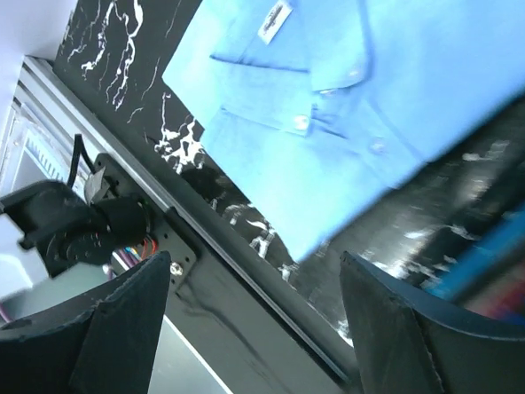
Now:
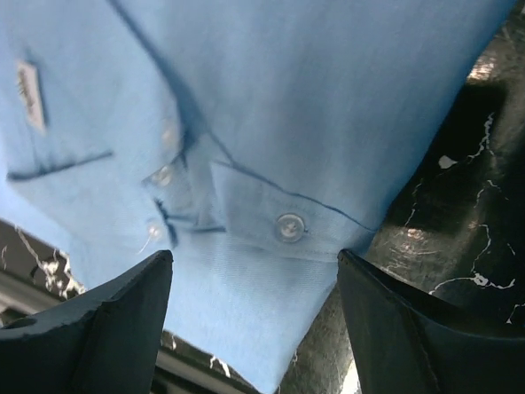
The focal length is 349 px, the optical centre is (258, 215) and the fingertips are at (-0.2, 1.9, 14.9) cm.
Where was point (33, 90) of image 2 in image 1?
[279, 19]
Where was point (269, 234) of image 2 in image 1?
[365, 146]
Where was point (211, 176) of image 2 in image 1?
[358, 103]
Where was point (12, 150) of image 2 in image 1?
[227, 44]
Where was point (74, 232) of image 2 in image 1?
[228, 109]
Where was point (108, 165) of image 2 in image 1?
[299, 76]
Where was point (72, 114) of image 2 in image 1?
[295, 41]
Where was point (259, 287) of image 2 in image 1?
[340, 177]
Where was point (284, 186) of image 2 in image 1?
[390, 124]
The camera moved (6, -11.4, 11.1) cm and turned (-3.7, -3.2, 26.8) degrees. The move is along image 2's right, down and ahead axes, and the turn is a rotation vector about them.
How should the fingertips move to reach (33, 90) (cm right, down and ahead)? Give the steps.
In image 1: (279, 19)
Lens distortion: small
With the camera's turn undone = (279, 19) rotated by (3.7, 3.2, -26.8) degrees = (200, -3)
Disparity in x = 200 - 33 = 167 px
Pixels from centre = 200 - 258 = -58 px
Depth = (focal length * move right - pixels from centre * move ahead) / disparity = (349 * 6 - (-58) * 11.1) / 167 = (2094 - (-643.8)) / 167 = 2737.8 / 167 = 16.4 cm
Right of the camera: about -10.8 cm
Down from the camera: about -5.9 cm
From the fingertips = (right, down, depth) - fingertips = (-10.8, -5.9, 16.4) - (-0.2, 1.9, 14.9) = (-10.6, -7.8, 1.5) cm
Is that point where the fingertips would close? no
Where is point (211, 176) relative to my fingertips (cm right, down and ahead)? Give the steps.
In image 1: (358, 103)
Lens distortion: small
With the camera's turn undone = (358, 103) rotated by (3.7, 3.2, -26.8) degrees = (312, 37)
Disparity in y = 37 - 176 = -139 px
Pixels from centre = 37 - 215 = -178 px
Depth = (focal length * move down - pixels from centre * move ahead) / disparity = (349 * (-11.4) - (-178) * 11.1) / (-139) = (-3978.6 - (-1975.8)) / (-139) = -2002.8 / (-139) = 14.4 cm
Right of the camera = (x - centre x) * depth / focal length = (211 - 258) * 14.4 / 349 = -1.9 cm
Down from the camera = (y - centre y) * depth / focal length = (176 - 215) * 14.4 / 349 = -1.6 cm
From the fingertips = (right, down, depth) - fingertips = (-1.9, -1.6, 14.4) - (-0.2, 1.9, 14.9) = (-1.7, -3.5, -0.5) cm
Is that point where the fingertips would close? no
